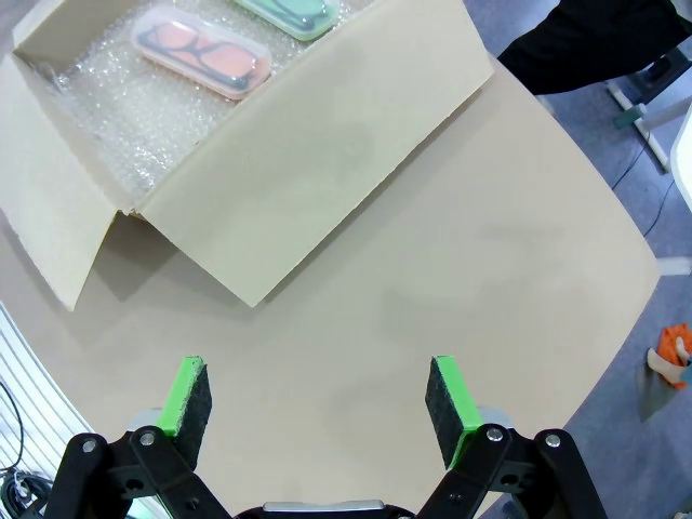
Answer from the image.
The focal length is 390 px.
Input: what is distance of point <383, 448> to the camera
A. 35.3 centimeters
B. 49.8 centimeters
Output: A.
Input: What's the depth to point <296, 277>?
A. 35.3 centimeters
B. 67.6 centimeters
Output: A.
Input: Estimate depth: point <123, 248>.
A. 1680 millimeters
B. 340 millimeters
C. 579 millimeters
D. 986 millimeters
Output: B.
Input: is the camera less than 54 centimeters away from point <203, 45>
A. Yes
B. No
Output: A.
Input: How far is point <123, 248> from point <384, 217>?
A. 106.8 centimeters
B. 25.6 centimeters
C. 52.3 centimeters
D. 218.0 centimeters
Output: B.
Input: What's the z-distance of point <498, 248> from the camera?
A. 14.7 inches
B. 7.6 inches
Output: A.
